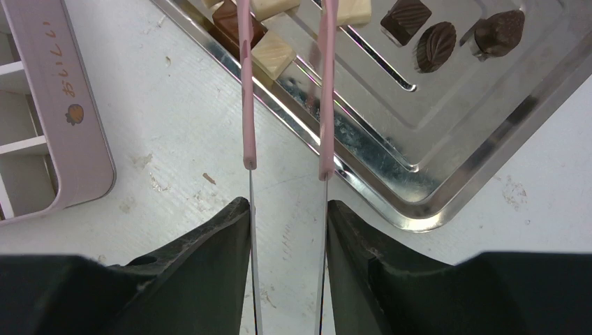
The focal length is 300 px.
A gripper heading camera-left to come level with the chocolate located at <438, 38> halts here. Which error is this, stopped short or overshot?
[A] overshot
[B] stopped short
A
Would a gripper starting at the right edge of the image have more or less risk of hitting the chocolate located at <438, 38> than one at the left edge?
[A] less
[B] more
B
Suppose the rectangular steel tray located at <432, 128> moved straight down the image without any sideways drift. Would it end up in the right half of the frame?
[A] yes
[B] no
A
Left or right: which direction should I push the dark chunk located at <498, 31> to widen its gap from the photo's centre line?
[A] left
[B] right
B
